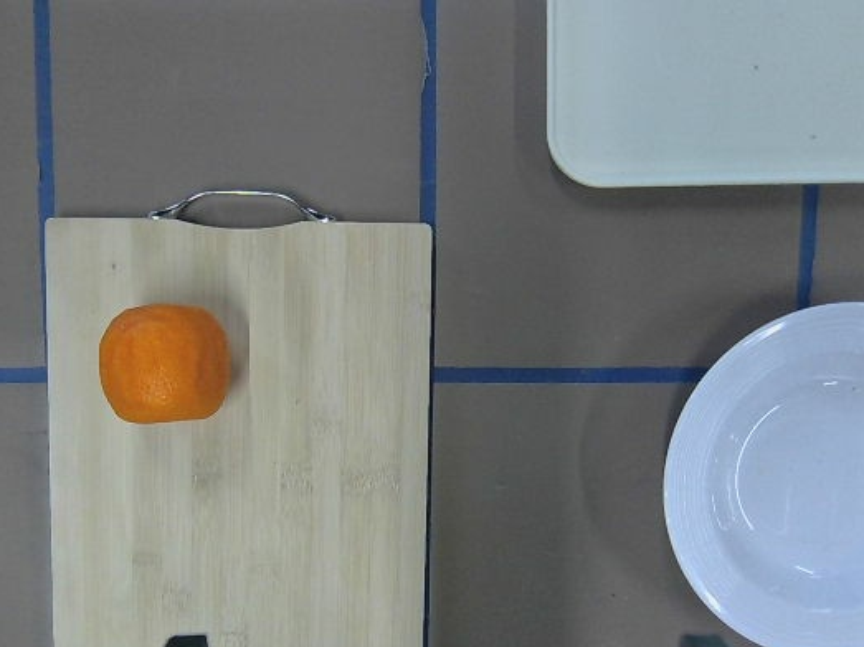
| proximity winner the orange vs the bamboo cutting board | orange |
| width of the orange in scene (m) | 0.071 |
